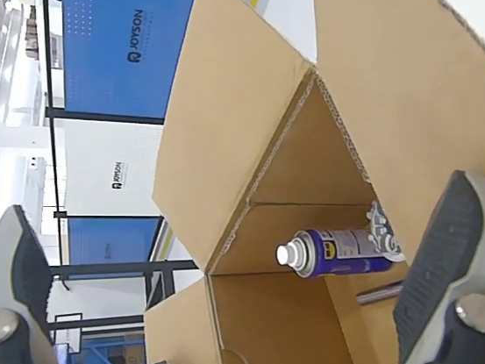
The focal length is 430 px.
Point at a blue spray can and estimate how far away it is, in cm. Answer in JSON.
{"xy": [311, 254], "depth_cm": 37.1}
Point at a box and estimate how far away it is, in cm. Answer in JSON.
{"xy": [272, 145], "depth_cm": 31.9}
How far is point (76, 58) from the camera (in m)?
2.601
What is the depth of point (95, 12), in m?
2.399
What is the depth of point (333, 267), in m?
0.378
